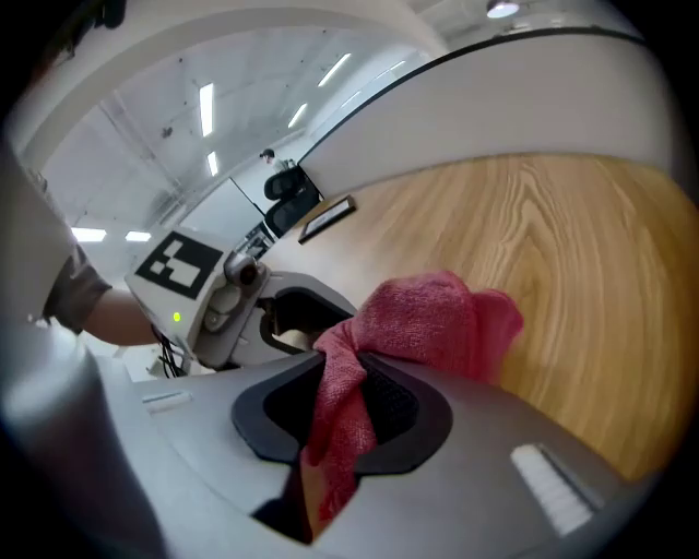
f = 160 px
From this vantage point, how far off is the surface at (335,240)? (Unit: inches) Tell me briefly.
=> The depth of the surface at (335,240) is 15.0 in.
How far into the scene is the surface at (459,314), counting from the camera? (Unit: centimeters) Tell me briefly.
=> From where the picture was taken, the surface at (459,314) is about 9.0 cm away.
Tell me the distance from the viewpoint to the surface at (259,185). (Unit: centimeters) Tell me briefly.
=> From where the picture was taken, the surface at (259,185) is about 482.1 cm away.
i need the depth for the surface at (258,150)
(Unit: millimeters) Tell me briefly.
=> The surface at (258,150) has a depth from the camera of 4392 mm.
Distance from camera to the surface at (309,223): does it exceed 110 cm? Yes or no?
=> no
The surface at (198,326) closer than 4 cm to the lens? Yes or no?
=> no
